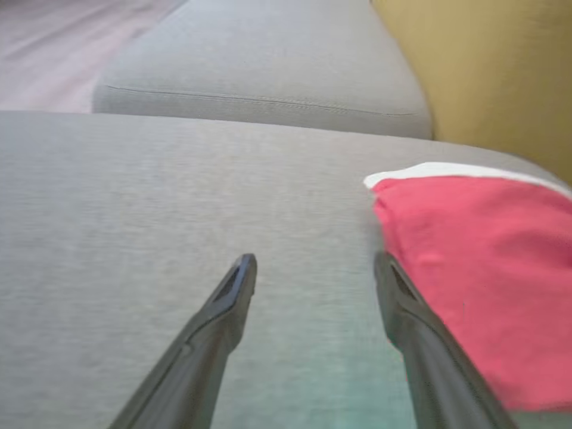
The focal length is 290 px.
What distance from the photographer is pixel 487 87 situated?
399 mm

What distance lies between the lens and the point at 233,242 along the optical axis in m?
0.19

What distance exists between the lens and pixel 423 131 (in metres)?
0.47

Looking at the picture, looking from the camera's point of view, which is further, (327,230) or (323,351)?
(327,230)

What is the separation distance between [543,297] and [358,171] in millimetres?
165

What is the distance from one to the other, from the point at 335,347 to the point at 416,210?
8.7cm

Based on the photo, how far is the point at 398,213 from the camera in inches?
6.35

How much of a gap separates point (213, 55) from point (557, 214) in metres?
0.50

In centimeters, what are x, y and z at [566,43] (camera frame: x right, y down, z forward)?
(32.9, -20.3, 31.8)

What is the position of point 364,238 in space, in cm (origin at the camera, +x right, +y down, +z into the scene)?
(5.4, 1.6, 19.8)

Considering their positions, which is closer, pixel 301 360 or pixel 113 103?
pixel 301 360

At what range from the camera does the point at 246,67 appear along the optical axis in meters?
0.47

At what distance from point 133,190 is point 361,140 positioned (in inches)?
8.77

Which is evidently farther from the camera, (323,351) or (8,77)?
(8,77)

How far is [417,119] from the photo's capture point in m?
0.47

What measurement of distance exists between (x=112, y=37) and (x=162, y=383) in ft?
6.61

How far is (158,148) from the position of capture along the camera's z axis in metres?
0.27

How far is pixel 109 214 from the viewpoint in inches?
7.88

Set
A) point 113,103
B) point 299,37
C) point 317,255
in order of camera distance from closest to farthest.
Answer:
point 317,255 → point 113,103 → point 299,37

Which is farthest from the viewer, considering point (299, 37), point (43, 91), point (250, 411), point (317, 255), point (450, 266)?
point (43, 91)

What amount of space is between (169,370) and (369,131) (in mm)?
450

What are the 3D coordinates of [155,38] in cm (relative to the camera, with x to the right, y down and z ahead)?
(-22.4, -30.2, 54.0)

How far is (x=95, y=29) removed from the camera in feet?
5.59
